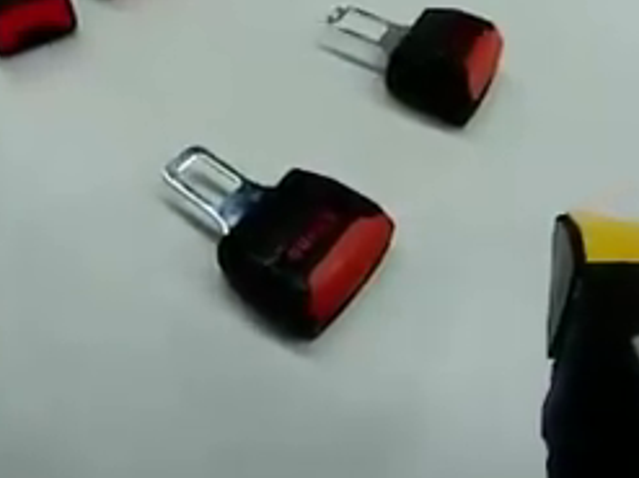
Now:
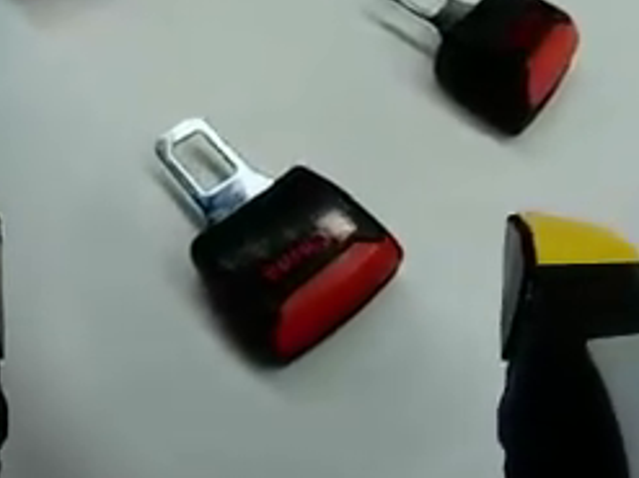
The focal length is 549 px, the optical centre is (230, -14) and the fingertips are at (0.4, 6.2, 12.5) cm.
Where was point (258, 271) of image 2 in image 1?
[283, 259]
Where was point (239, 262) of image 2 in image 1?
[266, 255]
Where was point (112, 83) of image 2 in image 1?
[104, 126]
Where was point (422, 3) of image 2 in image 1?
[367, 31]
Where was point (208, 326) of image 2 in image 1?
[238, 313]
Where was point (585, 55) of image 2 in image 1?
[510, 55]
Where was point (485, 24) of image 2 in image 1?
[422, 41]
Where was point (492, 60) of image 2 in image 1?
[434, 68]
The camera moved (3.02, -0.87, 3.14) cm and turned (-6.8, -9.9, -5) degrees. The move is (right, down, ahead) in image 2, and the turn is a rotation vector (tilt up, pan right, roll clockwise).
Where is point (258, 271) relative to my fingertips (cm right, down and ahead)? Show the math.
Match in image 1: (283, 259)
Lens distortion: significant, but it mostly cancels in the depth
With the camera's turn undone = (283, 259) rotated by (6.8, 9.9, 5) degrees = (355, 196)
Parallax in x = 355 − 258 = 97 px
Pixels from centre = 355 − 230 = 125 px
Depth = (focal length × move right − pixels from centre × move ahead) ÷ parallax = (549 × 3.02 − 125 × 3.14) ÷ 97 = (1657.98 − 392.5) ÷ 97 = 1265.48 ÷ 97 = 13.0 cm
Right of the camera ≈ 0.7 cm
Down from the camera ≈ 7.5 cm
Offset = (right, down, depth) − fingertips = (0.7, 7.5, 13.0) − (0.4, 6.2, 12.5) = (0.3, 1.3, 0.5) cm
If I closed now, would that point be between the fingertips? maybe
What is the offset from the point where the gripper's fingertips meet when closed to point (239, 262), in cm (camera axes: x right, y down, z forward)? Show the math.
Match in image 1: (266, 255)
Lens distortion: significant, but it mostly cancels in the depth
With the camera's turn undone = (266, 255) rotated by (6.8, 9.9, 5) degrees = (339, 189)
Parallax in x = 339 − 239 = 100 px
Pixels from centre = 339 − 230 = 109 px
Depth = (focal length × move right − pixels from centre × move ahead) ÷ parallax = (549 × 3.02 − 109 × 3.14) ÷ 100 = (1657.98 − 342.26) ÷ 100 = 1315.72 ÷ 100 = 13.2 cm
Right of the camera ≈ 0.2 cm
Down from the camera ≈ 7.3 cm
Offset = (right, down, depth) − fingertips = (0.2, 7.3, 13.2) − (0.4, 6.2, 12.5) = (-0.2, 1.1, 0.7) cm
If I closed now, would that point be between the fingertips? maybe
